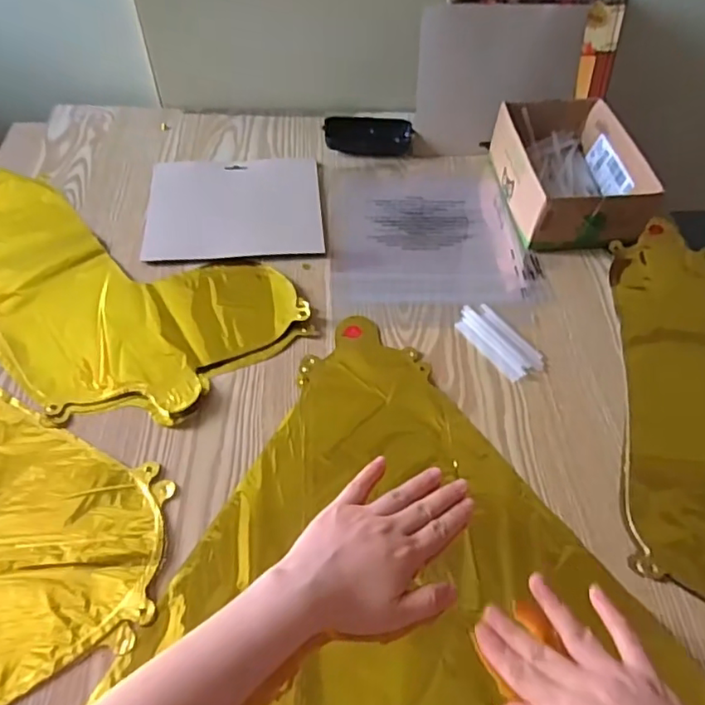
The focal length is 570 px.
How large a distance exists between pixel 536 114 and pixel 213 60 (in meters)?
0.425

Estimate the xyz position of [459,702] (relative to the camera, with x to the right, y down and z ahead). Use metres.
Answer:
(0.068, 0.223, 0.365)

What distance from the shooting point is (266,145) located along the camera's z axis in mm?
744

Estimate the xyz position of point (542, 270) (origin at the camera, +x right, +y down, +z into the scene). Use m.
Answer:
(0.204, -0.087, 0.614)

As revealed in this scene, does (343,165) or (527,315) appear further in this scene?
(343,165)

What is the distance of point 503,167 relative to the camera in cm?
68.7

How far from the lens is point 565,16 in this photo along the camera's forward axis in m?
0.669

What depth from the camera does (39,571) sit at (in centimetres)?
40.7

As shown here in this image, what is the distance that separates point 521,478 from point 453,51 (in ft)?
1.700

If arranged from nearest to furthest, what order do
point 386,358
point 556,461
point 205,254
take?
point 556,461, point 386,358, point 205,254

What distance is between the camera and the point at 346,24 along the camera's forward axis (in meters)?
0.717

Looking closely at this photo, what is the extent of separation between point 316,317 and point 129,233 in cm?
24.7

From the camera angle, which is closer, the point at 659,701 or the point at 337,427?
the point at 659,701

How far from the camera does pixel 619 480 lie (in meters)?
0.463

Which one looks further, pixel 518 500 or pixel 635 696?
pixel 518 500

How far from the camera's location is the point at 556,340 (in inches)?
21.77

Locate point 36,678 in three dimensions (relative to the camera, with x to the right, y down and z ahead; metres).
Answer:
(-0.205, 0.210, 0.364)

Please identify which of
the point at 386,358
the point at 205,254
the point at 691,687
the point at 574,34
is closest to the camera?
the point at 691,687

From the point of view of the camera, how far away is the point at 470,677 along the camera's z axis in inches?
14.69

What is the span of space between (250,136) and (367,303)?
33.3cm

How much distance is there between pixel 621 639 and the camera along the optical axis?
359 mm

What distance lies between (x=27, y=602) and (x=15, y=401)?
18.1 cm

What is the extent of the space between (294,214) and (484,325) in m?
0.257
